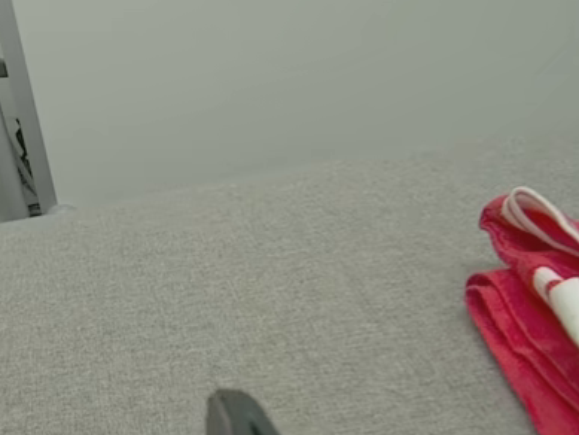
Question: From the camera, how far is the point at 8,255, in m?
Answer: 0.347

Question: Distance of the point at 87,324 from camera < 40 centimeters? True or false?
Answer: True.

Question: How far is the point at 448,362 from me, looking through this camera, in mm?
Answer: 262

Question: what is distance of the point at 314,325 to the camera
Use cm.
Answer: 28.1

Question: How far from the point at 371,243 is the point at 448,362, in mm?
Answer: 84

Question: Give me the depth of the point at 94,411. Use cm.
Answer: 23.8

